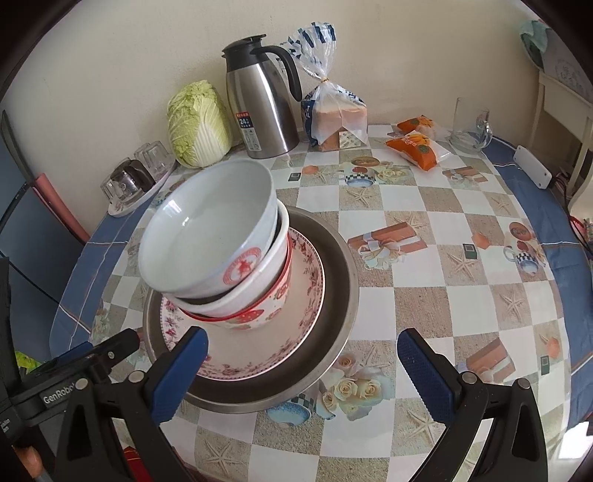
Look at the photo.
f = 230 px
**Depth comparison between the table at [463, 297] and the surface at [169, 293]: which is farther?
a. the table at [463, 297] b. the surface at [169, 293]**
a

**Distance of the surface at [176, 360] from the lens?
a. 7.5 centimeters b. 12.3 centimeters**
a

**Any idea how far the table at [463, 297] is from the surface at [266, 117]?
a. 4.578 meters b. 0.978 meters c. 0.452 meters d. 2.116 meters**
c

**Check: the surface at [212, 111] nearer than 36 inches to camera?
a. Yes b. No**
a

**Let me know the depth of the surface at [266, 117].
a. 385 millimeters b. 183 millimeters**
a

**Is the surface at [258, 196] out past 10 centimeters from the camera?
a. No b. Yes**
b

